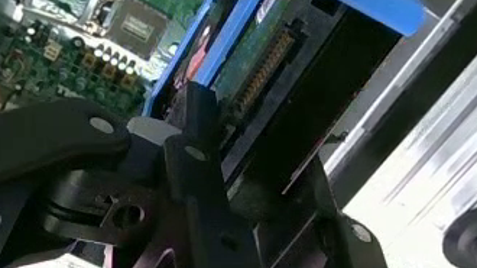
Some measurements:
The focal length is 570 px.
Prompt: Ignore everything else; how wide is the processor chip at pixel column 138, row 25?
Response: About 1.6 inches, judging by the image.

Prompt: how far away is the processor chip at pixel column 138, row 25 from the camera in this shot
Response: Maybe 18.3 inches.

